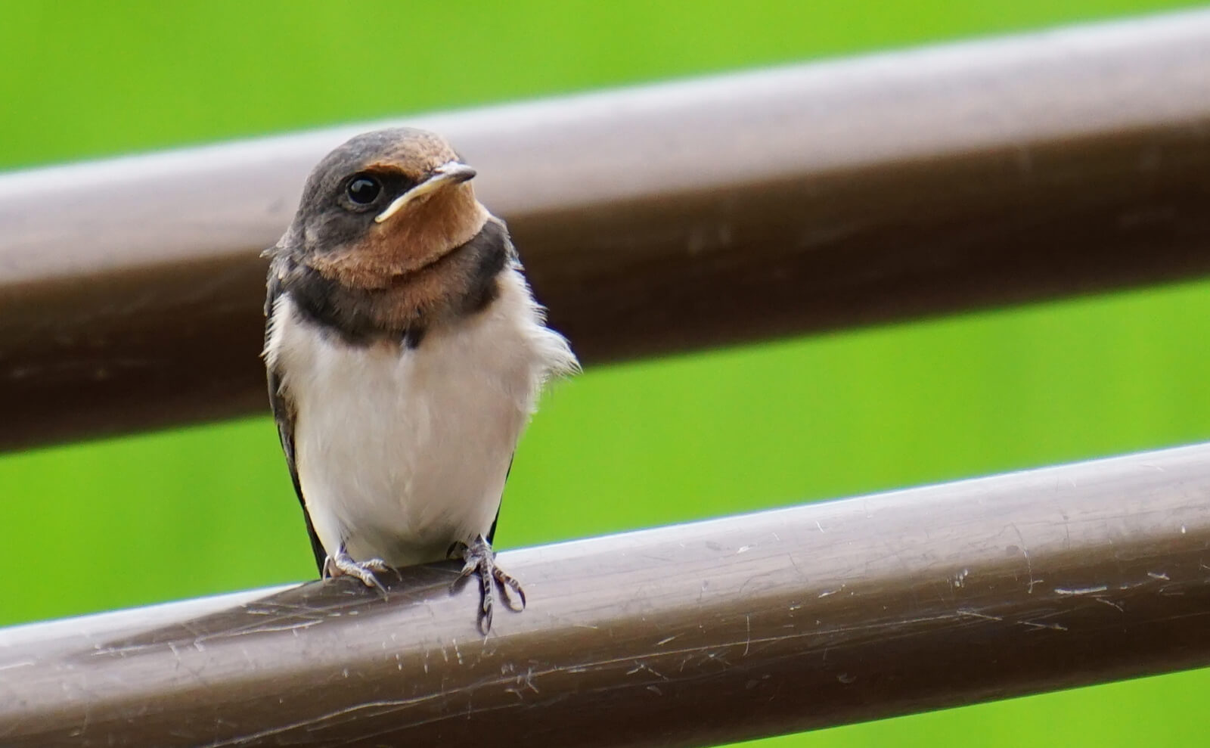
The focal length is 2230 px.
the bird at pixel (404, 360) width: 6.3 cm
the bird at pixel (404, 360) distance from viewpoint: 45.3 cm
